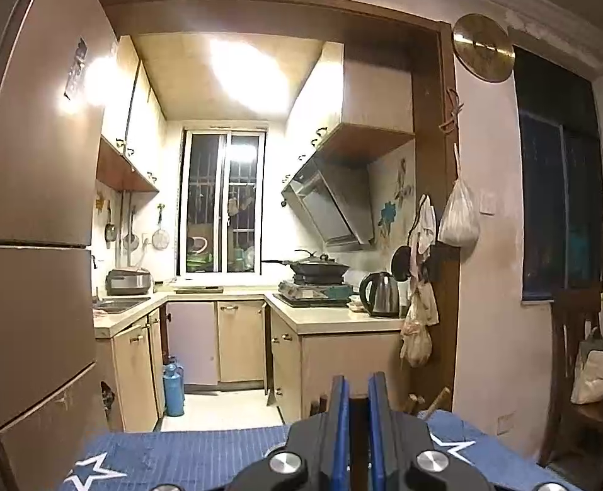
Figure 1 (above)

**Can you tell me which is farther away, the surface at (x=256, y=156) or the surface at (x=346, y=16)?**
The more distant is the surface at (x=256, y=156).

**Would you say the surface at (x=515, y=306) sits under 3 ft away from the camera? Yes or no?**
No

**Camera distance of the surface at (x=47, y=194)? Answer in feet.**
It's about 2.6 ft away.

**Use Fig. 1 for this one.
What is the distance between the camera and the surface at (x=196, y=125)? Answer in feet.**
I'd say 11.2 ft.

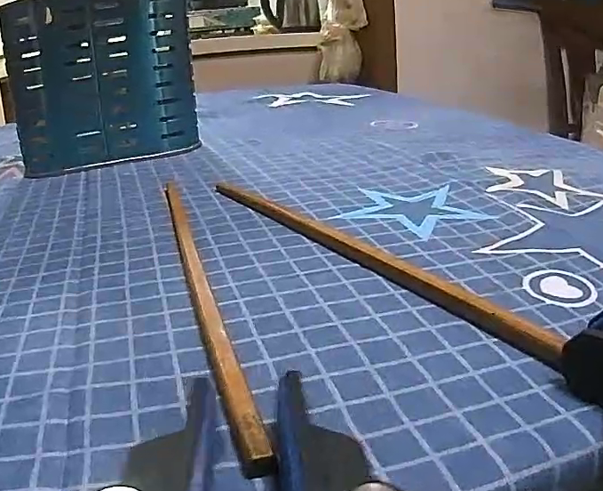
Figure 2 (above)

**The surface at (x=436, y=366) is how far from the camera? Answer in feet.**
Looks like 0.5 ft.

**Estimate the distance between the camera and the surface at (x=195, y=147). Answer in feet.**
Roughly 1.4 ft from the viewpoint.

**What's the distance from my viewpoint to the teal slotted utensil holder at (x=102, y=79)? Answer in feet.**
1.2 ft.

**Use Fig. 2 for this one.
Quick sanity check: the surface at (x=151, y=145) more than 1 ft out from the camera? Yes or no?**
Yes

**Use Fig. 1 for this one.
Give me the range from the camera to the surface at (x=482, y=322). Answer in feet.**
Roughly 4.7 ft.

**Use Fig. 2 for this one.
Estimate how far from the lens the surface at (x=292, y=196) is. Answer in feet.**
Close to 1.0 ft.

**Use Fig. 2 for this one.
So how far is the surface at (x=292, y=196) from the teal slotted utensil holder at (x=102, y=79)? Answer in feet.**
I get 0.6 ft.

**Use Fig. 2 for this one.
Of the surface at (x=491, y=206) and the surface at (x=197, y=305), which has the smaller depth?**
Going with the surface at (x=197, y=305).

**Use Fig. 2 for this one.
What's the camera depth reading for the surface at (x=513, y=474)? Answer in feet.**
I'd estimate 0.3 ft.

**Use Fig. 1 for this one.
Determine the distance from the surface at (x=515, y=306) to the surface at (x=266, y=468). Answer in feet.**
Estimated: 5.5 ft.

